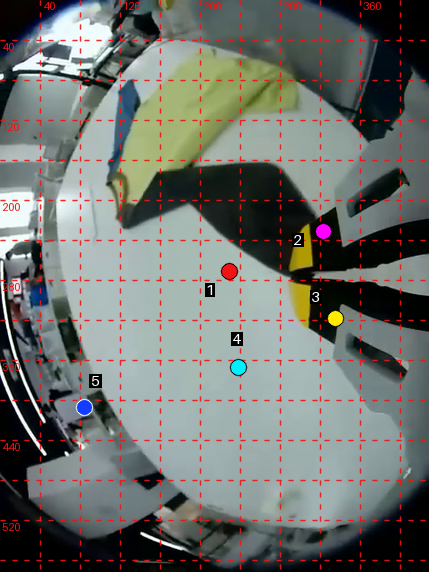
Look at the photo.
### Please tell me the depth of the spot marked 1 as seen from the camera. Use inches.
9.3

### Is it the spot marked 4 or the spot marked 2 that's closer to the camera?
spot marked 2

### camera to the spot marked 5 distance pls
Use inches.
56.2

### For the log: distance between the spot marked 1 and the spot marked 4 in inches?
5.4

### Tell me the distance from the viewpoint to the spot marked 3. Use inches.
2.5

